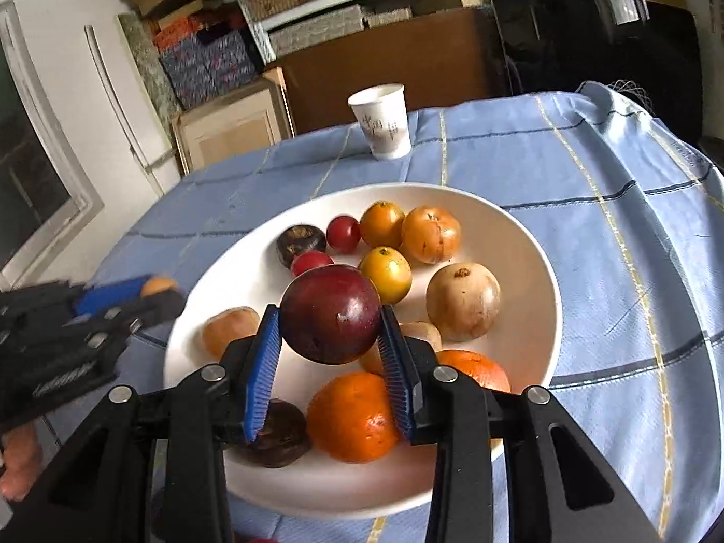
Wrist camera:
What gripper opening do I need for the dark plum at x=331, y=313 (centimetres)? 3.7 cm
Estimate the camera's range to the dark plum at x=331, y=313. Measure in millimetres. 108 mm
